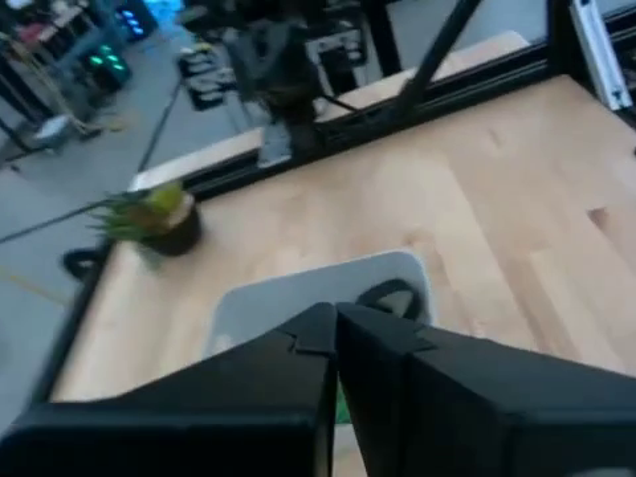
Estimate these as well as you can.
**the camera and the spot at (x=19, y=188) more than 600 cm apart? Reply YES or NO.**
NO

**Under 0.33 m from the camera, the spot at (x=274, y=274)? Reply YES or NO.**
NO

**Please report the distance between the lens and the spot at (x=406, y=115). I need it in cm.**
About 62 cm

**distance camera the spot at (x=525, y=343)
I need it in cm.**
About 36 cm

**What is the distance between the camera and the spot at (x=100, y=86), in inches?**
About 151 in

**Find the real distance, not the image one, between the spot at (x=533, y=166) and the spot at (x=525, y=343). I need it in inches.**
About 9 in

